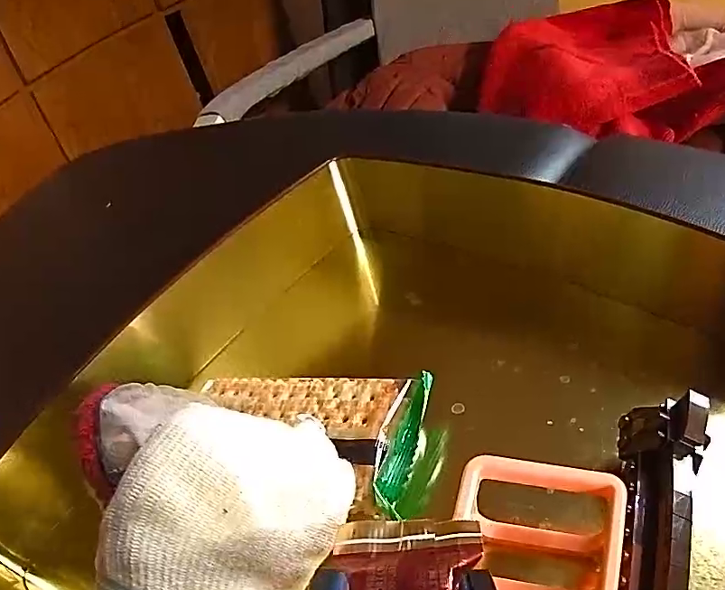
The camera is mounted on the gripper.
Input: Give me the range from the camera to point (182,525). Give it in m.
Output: 0.128 m
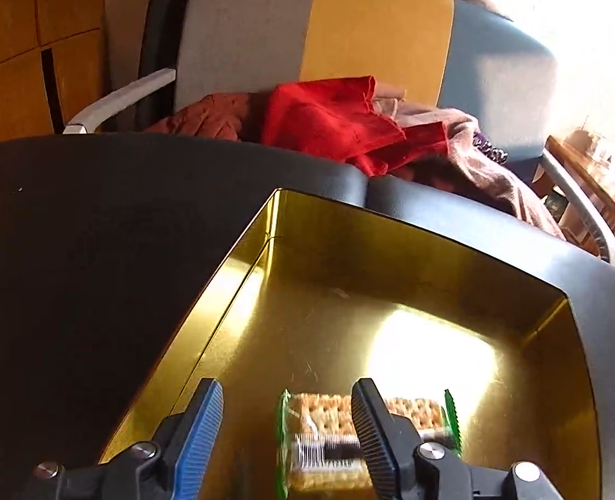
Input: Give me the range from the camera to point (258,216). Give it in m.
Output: 0.234 m
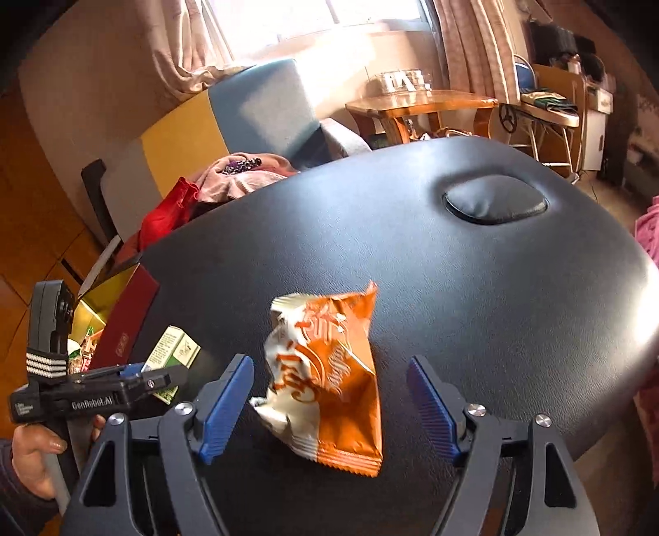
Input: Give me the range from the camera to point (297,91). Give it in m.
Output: 0.761 m
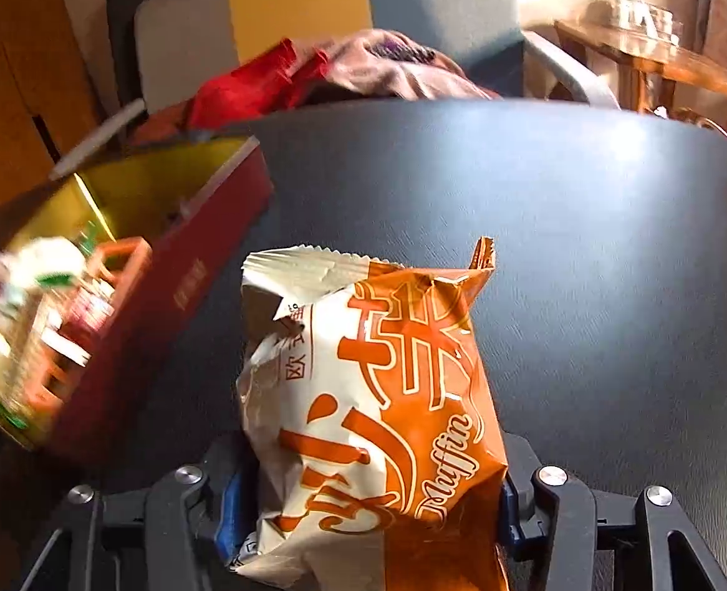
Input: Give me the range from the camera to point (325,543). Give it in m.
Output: 0.069 m
